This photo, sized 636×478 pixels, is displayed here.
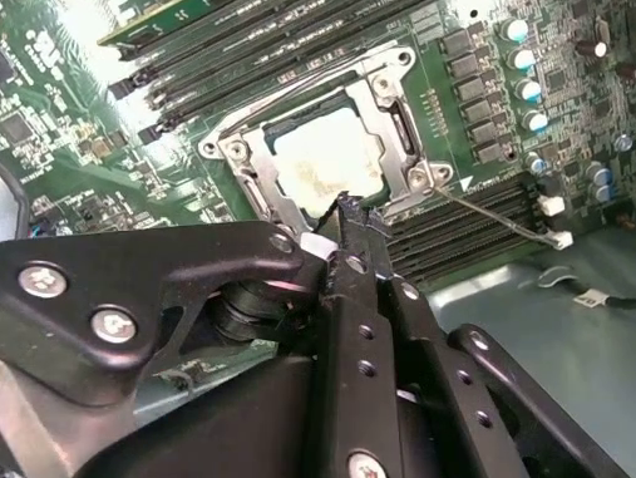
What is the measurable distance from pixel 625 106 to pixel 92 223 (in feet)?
0.837

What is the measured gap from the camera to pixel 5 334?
0.210 ft

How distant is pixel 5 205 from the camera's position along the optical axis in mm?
252

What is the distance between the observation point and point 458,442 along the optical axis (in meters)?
0.076

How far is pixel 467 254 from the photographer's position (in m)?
0.255

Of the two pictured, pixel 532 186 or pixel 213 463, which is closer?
pixel 213 463

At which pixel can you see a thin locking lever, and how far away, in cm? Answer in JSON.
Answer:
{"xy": [489, 212], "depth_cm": 24.4}

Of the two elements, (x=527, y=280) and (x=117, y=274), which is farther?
(x=527, y=280)

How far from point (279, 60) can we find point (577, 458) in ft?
0.582

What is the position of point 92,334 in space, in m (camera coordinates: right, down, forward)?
(-0.030, 0.013, 0.065)

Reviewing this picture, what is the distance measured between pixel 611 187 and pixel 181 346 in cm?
22.2

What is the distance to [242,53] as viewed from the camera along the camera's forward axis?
208 millimetres

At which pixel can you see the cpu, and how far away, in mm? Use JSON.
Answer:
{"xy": [325, 159], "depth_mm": 223}

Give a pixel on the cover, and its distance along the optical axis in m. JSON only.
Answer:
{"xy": [393, 118], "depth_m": 0.219}

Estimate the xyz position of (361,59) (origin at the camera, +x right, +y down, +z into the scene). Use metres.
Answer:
(0.018, -0.075, 0.211)

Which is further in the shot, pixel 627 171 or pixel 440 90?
pixel 627 171

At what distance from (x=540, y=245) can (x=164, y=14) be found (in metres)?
0.202

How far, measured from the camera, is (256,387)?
7.5 cm

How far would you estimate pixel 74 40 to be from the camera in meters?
0.206

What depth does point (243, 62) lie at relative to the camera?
20.9 cm
